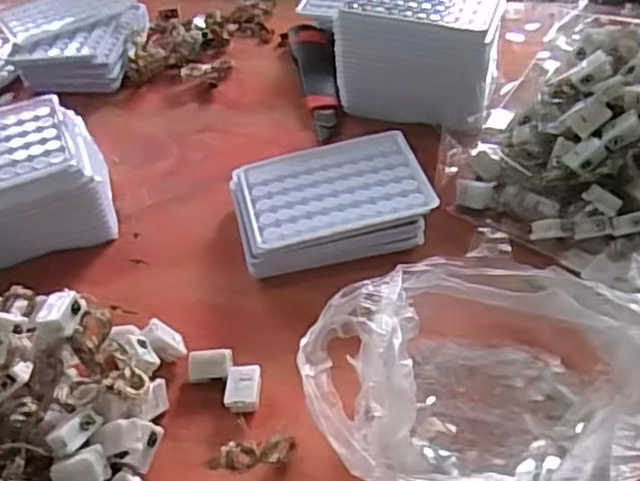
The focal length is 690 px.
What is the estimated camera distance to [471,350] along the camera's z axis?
44.6cm

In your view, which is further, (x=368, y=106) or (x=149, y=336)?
(x=368, y=106)

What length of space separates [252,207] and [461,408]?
0.202 metres

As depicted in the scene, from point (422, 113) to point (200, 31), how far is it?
0.869 ft

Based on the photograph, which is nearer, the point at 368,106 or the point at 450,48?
the point at 450,48

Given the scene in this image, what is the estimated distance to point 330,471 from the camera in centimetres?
39.2

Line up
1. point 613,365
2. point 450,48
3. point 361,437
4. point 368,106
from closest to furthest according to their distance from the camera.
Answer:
point 361,437 < point 613,365 < point 450,48 < point 368,106

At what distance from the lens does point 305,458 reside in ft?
1.299

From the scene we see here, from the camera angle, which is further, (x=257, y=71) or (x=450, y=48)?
(x=257, y=71)

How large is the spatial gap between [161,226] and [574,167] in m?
0.315

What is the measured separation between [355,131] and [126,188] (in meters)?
0.202

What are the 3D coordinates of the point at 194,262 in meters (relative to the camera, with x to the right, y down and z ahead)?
(-0.093, 0.017, 0.512)

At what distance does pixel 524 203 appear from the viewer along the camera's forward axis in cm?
51.6

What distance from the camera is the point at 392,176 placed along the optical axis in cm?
50.5

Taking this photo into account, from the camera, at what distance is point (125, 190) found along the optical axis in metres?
0.568

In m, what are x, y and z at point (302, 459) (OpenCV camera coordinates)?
(-0.010, 0.127, 0.395)

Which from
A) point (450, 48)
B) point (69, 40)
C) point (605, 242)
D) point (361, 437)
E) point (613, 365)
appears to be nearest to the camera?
point (361, 437)

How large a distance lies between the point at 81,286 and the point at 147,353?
111 millimetres

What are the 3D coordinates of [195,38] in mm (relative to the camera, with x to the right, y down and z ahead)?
(-126, -205, 704)

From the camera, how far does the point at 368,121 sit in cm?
61.5

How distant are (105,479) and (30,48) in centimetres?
46.3

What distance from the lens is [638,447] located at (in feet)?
1.154

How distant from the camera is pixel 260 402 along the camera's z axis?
0.422 m
